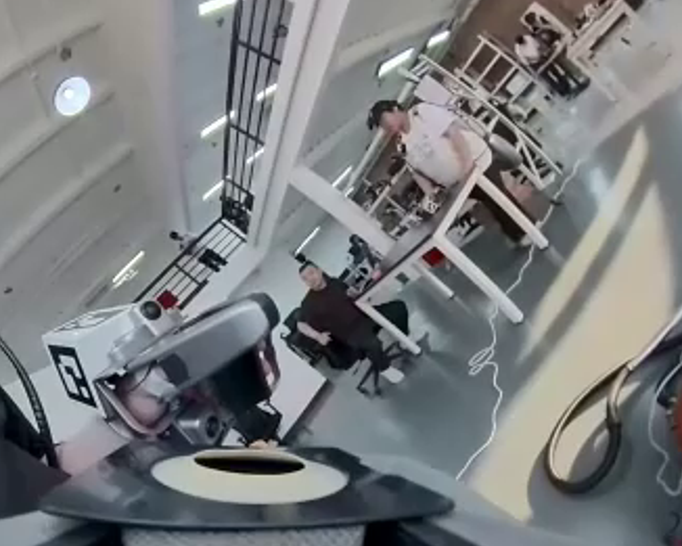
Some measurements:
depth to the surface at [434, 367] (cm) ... 235
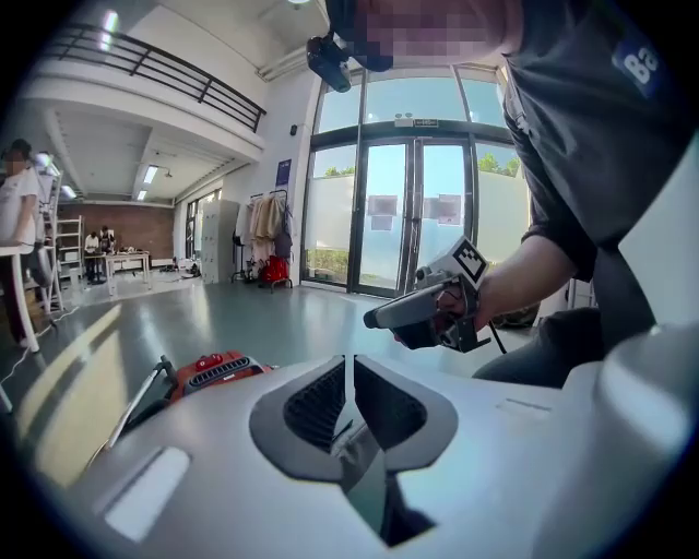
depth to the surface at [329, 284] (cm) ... 269
